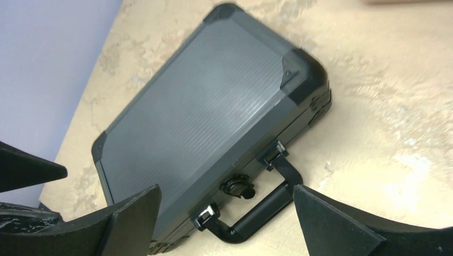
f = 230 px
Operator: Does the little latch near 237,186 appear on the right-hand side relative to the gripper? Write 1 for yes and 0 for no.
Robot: 1
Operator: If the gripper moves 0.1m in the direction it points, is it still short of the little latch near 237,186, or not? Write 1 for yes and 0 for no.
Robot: 0
